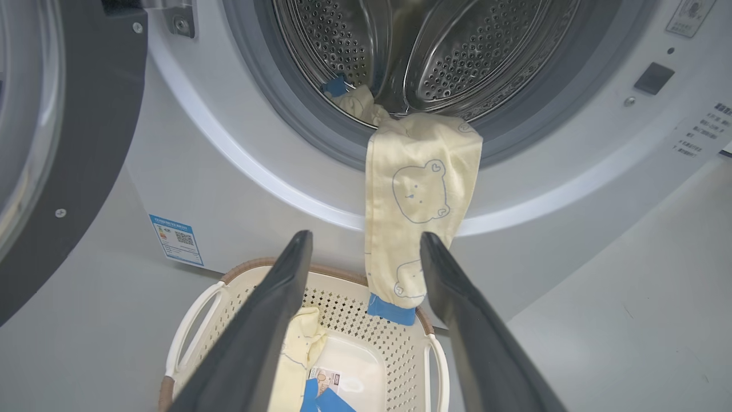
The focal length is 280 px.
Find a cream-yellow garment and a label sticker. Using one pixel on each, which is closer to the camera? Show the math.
Cream-yellow garment: at (423, 155), depth ≈ 29.3 cm
Label sticker: at (176, 238), depth ≈ 40.1 cm
Compare the depths: 29.3 < 40.1
Closer to the camera: cream-yellow garment
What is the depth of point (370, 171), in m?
0.30
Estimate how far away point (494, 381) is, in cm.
5.8
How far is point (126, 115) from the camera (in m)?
0.21
